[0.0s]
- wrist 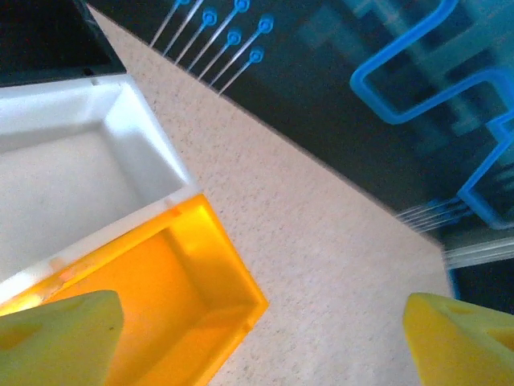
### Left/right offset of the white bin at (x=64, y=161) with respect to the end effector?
Left 18.2 cm

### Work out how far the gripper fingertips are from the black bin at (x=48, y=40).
~33.4 cm

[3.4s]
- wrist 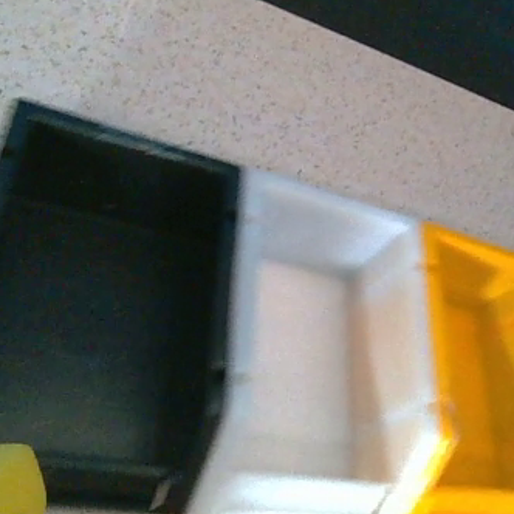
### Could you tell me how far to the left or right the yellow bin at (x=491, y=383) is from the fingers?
Right 11.5 cm

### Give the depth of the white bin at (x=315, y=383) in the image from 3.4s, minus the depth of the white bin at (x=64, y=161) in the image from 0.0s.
10.3 cm

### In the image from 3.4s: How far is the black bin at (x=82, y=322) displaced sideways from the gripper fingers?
Left 14.1 cm

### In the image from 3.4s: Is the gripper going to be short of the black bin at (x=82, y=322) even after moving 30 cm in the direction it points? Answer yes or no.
No

